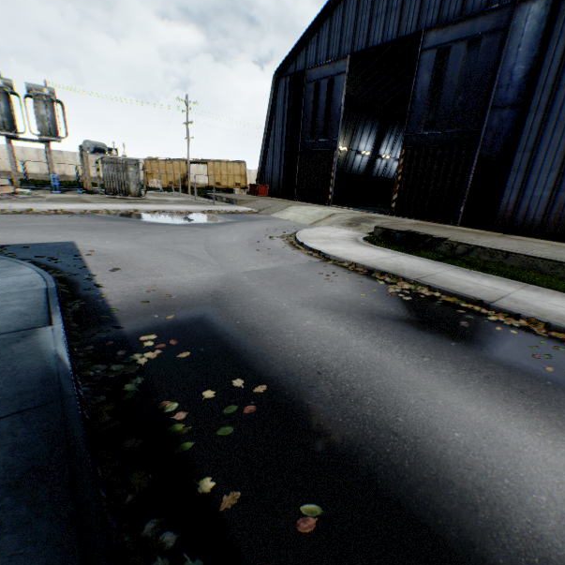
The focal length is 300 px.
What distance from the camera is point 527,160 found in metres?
14.6

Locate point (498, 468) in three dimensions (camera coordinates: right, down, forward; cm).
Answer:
(208, 180, 284)

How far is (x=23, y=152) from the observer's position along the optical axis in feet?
116

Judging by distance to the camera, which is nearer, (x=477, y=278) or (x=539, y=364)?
(x=539, y=364)

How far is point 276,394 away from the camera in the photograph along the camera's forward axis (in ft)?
11.9

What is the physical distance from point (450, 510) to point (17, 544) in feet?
10.2

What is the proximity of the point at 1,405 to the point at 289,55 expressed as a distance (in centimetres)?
3139

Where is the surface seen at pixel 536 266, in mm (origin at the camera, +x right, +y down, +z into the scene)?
(8551, -525, 10005)

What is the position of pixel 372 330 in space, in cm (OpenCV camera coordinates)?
(165, 88, 546)

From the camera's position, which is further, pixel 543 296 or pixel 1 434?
pixel 543 296

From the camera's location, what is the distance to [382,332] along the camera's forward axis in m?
5.41

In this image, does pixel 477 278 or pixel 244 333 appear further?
pixel 477 278

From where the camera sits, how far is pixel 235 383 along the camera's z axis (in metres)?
3.76

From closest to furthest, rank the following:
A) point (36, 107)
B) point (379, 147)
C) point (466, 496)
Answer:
point (466, 496)
point (36, 107)
point (379, 147)

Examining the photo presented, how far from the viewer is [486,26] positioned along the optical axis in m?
15.1

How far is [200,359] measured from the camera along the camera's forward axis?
4215mm

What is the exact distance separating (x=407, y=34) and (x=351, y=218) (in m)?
11.8

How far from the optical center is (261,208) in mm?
23011

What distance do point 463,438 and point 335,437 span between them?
54.9 inches

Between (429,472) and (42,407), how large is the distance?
3751 millimetres

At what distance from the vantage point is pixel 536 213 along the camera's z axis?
14.7m

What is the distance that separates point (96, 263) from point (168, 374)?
5.64 meters

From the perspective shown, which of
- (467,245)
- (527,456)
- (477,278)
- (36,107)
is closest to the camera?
(527,456)
